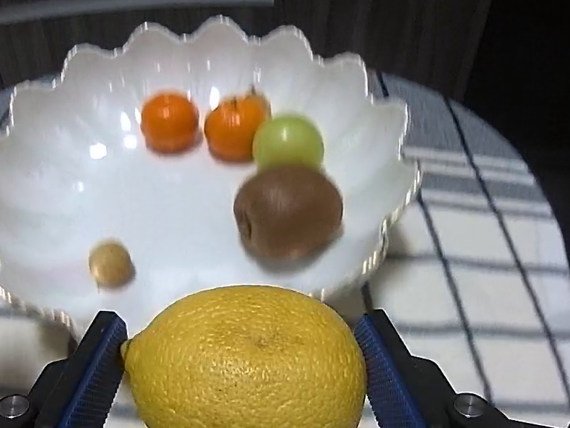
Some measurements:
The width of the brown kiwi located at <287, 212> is 6 cm.
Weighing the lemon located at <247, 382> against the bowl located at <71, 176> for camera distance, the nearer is the lemon.
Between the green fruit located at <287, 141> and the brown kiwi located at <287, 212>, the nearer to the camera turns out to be the brown kiwi.
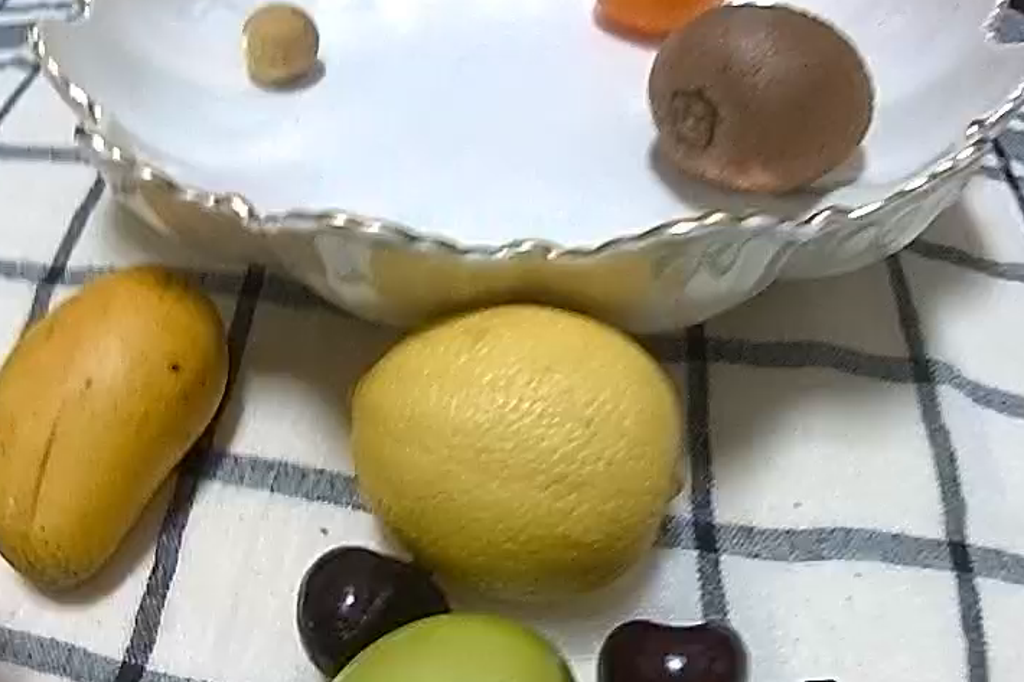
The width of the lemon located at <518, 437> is 6 cm.
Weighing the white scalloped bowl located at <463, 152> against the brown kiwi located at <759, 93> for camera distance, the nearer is the brown kiwi.
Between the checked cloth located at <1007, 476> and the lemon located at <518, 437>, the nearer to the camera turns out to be the lemon.
